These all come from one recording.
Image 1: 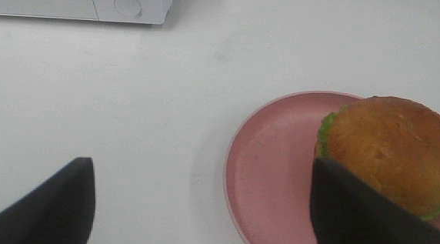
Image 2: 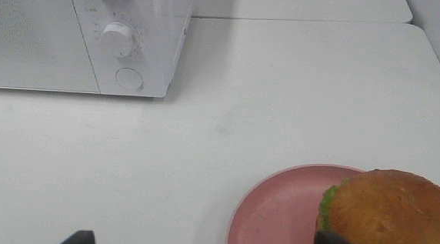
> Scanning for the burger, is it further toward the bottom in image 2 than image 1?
yes
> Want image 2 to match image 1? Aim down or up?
down
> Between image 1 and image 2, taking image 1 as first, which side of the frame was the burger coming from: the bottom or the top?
the top
